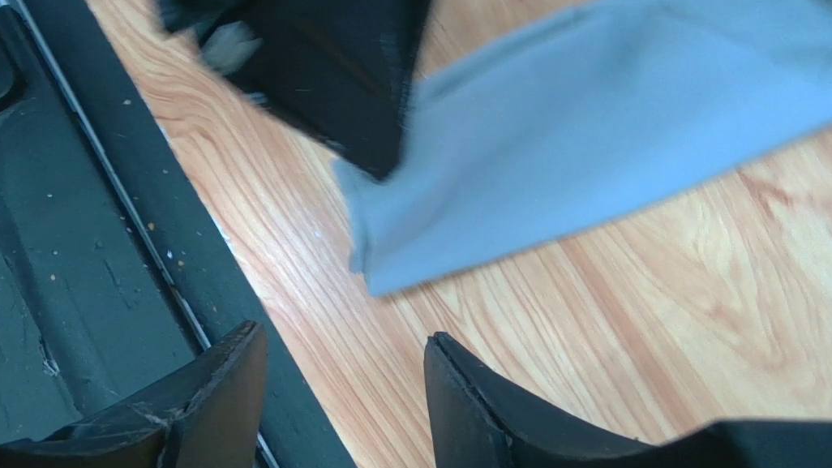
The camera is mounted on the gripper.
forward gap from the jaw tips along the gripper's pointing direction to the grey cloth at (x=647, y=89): 0.122 m
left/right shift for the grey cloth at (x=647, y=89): Right: 0.128 m
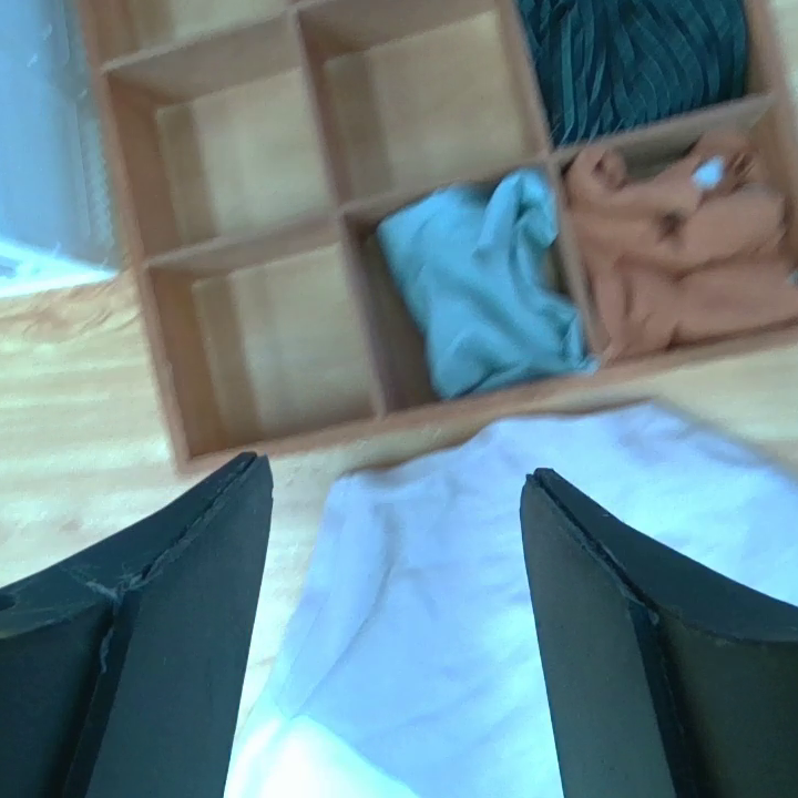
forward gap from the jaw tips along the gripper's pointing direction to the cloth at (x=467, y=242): 0.146 m
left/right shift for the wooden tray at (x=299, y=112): Left: 0.045 m
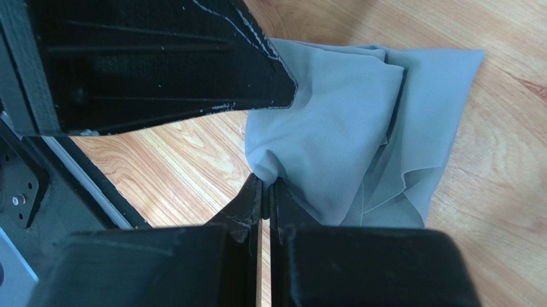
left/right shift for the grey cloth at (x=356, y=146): Right: 0.039 m
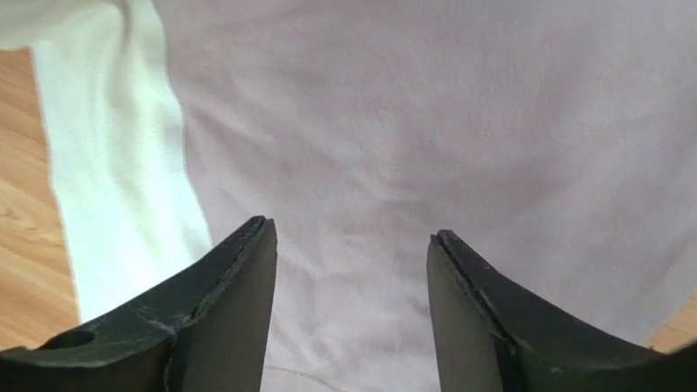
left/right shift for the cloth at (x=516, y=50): Right: 0.053 m
